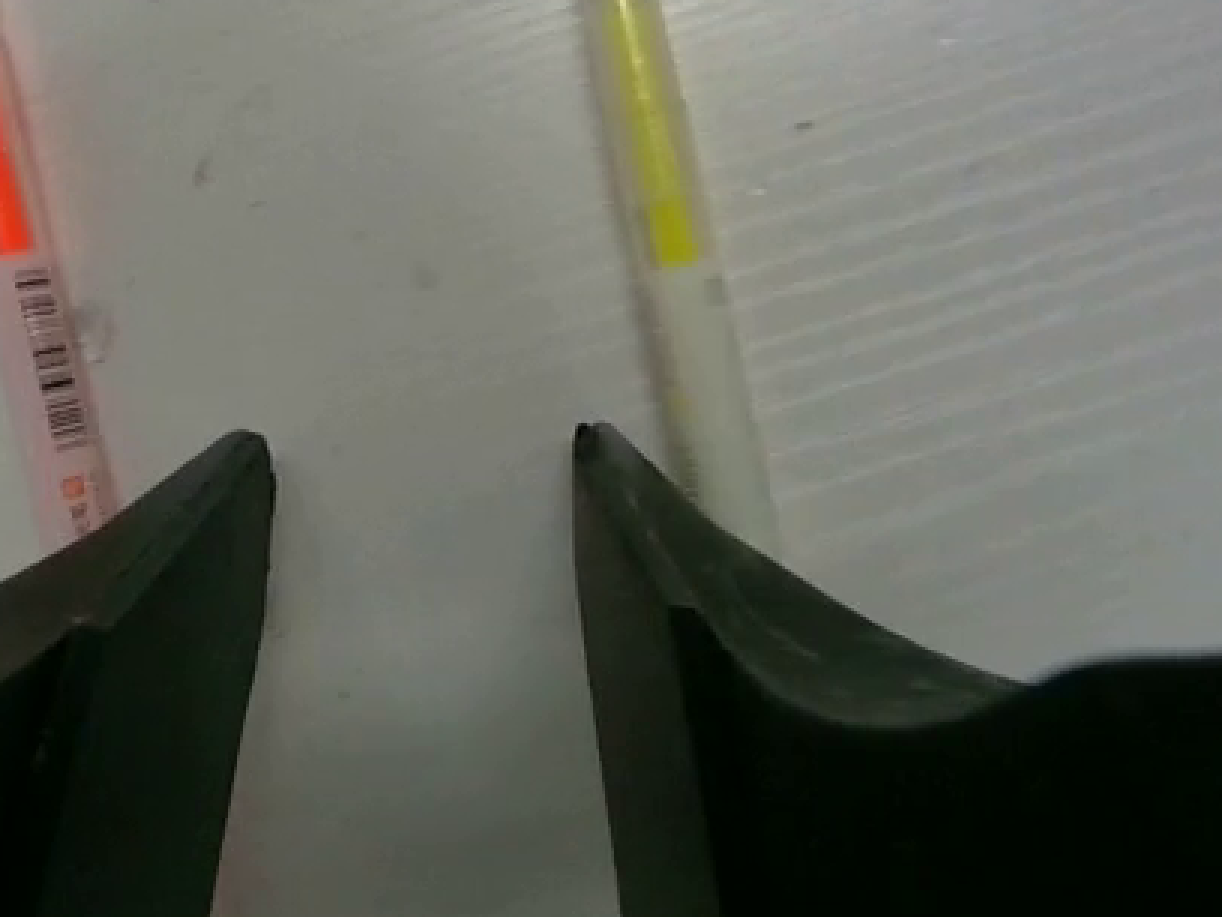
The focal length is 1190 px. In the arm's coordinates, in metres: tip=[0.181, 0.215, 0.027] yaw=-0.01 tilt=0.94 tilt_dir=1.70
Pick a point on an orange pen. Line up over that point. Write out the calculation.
Orange pen: pixel (28, 319)
Going straight down, the gripper lands at: (431, 449)
Offset right in the picture ≈ -0.055 m
Offset up in the picture ≈ 0.017 m
Picture right, in the arm's axes = (cos(yaw), sin(yaw)) = (cos(-0.01), sin(-0.01)) = (1.000, -0.010)
Picture up, in the arm's axes = (-sin(yaw), cos(yaw)) = (0.010, 1.000)
Move = offset right · picture right + offset up · picture up = -0.055 · (1.000, -0.010) + 0.017 · (0.010, 1.000) = (-0.055, 0.018) m
Target = tip + move = (0.181, 0.215) + (-0.055, 0.018) = (0.126, 0.233) m
Distance to move = √((-0.055)² + 0.018²) = 0.058 m
Lined up before the move (within 0.02 m)? 0.058 ≥ 0.02, so no
